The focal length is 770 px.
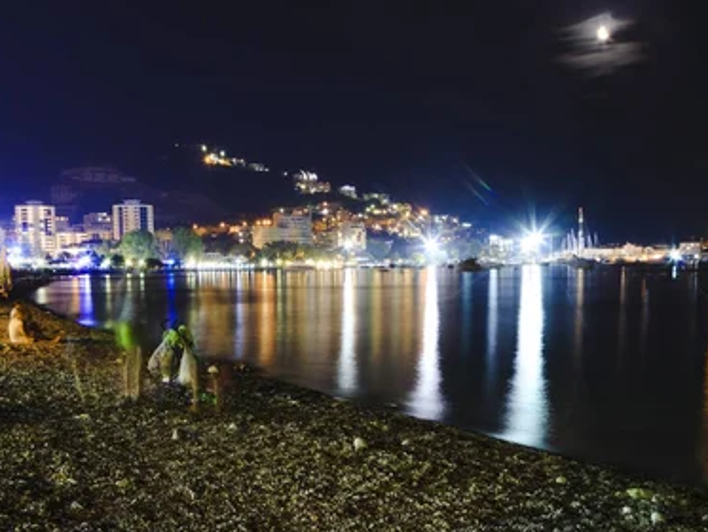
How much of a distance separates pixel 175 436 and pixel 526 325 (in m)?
28.3

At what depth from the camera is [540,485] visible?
27.8 ft

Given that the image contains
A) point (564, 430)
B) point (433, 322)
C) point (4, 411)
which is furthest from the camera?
point (433, 322)

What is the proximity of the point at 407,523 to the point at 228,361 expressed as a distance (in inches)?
607

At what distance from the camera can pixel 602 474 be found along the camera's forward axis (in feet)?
30.6

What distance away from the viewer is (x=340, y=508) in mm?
7286

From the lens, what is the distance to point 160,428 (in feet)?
33.9

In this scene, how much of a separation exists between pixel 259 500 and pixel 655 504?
165 inches

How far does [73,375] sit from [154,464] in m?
6.95

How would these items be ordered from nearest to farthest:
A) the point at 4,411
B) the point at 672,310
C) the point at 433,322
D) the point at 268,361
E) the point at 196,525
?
the point at 196,525 → the point at 4,411 → the point at 268,361 → the point at 433,322 → the point at 672,310

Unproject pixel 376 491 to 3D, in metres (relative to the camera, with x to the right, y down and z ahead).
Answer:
(0.24, 2.33, 7.85)

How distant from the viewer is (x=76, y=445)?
9.23 metres

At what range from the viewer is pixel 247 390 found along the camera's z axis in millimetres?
14760

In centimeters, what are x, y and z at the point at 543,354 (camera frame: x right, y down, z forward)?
(633, 295, 2540)

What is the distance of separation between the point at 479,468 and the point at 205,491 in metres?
3.32

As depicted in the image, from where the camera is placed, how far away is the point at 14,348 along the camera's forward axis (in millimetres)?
18601

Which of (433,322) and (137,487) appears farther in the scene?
(433,322)

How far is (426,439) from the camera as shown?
10702 millimetres

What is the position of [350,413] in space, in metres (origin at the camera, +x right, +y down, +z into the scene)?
(-0.06, 2.45, 12.70)

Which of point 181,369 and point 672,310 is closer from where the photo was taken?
point 181,369

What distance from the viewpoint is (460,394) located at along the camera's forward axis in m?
17.6

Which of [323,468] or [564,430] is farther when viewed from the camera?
[564,430]

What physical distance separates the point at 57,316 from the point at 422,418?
87.5ft
